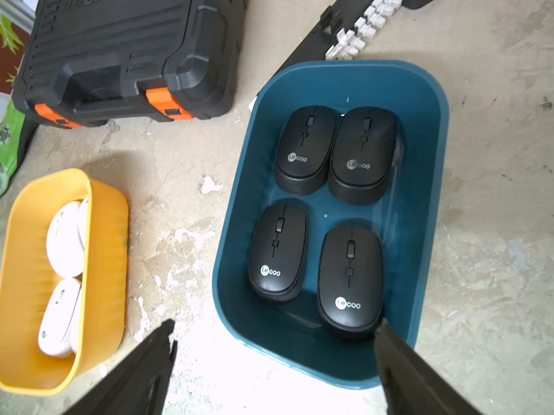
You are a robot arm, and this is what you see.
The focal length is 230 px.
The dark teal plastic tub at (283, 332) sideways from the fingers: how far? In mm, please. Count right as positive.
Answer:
+13
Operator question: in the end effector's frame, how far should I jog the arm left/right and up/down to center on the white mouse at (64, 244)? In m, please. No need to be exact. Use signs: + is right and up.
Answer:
-0.29, -0.10
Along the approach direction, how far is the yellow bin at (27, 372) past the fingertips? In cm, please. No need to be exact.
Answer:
11
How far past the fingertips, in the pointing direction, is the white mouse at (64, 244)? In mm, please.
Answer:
209
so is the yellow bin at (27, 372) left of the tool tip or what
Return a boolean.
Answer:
true
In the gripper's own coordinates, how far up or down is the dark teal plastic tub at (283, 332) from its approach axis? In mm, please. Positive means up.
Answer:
-110
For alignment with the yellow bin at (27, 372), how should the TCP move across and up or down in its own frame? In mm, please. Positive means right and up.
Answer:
-309, -220
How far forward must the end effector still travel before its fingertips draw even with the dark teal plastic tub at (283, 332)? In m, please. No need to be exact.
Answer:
0.09
